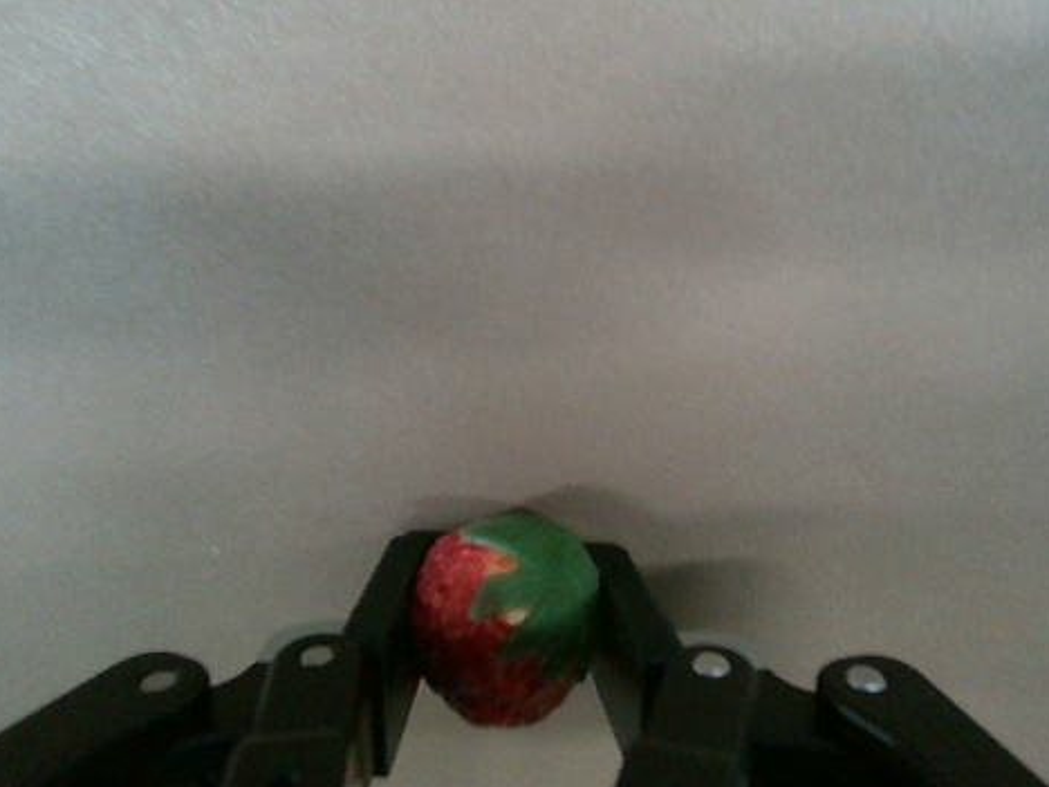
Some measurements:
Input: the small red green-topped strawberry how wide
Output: Probably around 1.1 inches.
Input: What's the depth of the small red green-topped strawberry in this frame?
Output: It's 5.3 inches away.
